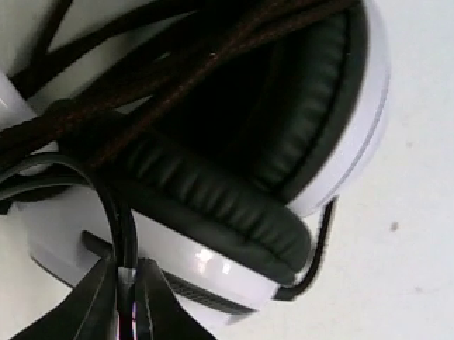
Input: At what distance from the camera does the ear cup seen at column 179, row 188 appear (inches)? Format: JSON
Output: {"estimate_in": 6}
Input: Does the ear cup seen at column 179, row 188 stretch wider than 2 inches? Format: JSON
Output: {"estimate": false}
